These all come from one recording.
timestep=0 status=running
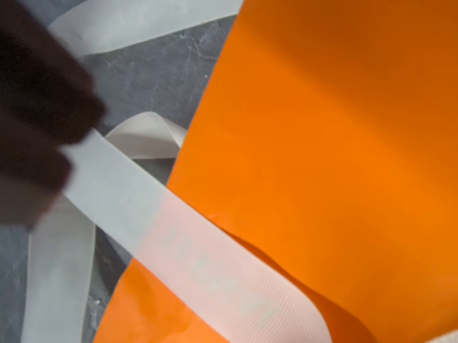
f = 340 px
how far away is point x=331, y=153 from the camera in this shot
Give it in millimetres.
103
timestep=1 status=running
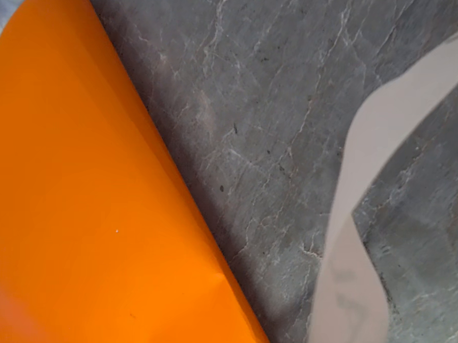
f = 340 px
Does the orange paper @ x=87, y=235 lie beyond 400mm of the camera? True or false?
False
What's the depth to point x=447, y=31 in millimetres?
127
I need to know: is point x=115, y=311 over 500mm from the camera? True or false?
False
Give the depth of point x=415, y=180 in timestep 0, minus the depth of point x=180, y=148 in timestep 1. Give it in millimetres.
-144
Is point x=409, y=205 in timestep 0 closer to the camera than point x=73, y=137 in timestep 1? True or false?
True
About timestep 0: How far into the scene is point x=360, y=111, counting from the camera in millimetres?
100
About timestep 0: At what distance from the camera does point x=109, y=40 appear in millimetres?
230
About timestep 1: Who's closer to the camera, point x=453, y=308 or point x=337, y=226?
point x=453, y=308
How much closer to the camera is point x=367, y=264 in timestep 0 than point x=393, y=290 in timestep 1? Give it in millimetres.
53
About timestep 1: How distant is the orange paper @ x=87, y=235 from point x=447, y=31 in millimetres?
212
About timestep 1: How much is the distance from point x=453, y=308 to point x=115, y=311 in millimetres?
187
